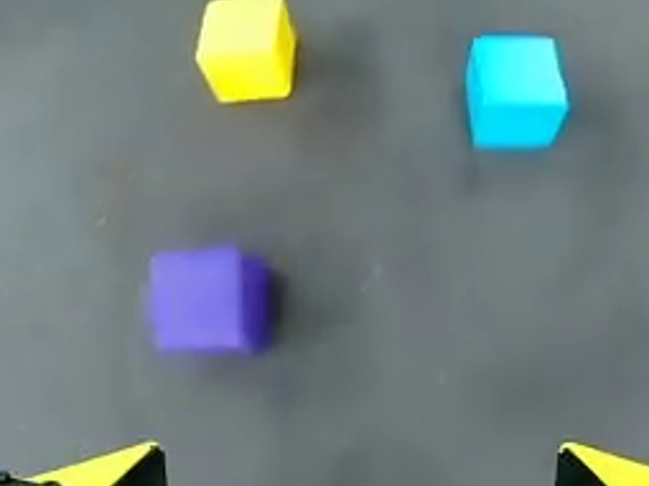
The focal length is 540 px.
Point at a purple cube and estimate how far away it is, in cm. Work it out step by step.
Location: (207, 293)
Edges: (209, 248), (209, 352)
Size in pixels = 352 - 248 = 104 px
Real size ≈ 3.2 cm
Depth = focal length · real size / size in pixels = 540 · 3.2 / 104 = 16.6 cm
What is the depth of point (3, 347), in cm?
18.5
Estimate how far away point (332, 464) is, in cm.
16.9
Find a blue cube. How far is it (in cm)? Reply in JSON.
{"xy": [512, 72], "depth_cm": 17.2}
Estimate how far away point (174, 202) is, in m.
0.20
